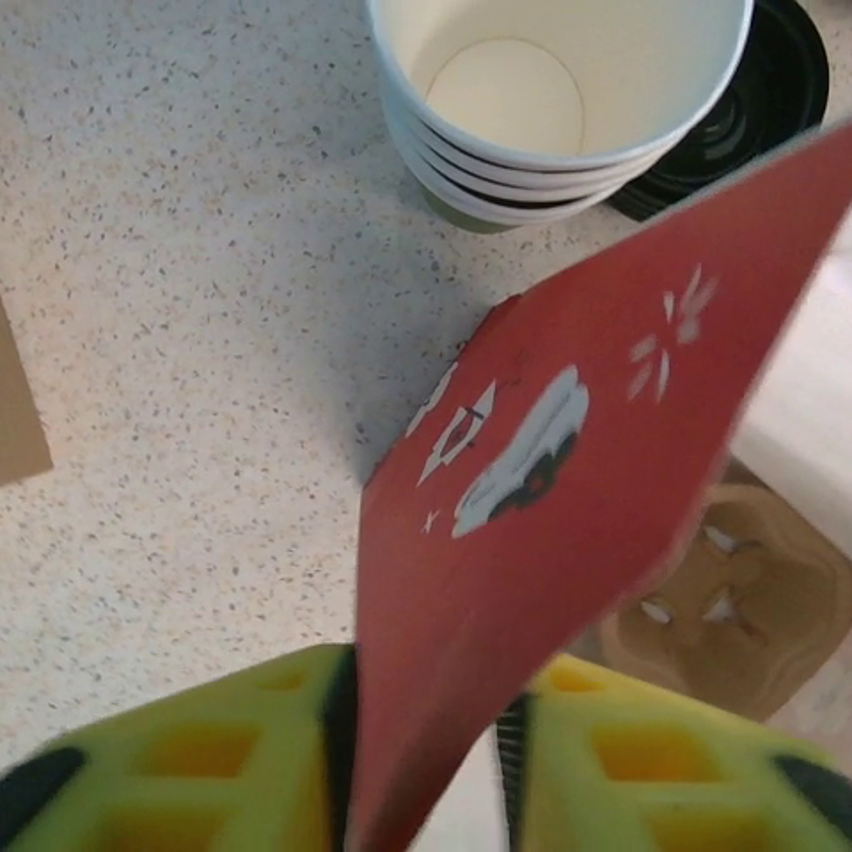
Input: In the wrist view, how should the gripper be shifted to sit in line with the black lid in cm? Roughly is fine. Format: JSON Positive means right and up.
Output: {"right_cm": 14, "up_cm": 6}
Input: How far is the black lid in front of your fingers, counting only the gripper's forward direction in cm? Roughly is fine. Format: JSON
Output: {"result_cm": 24}
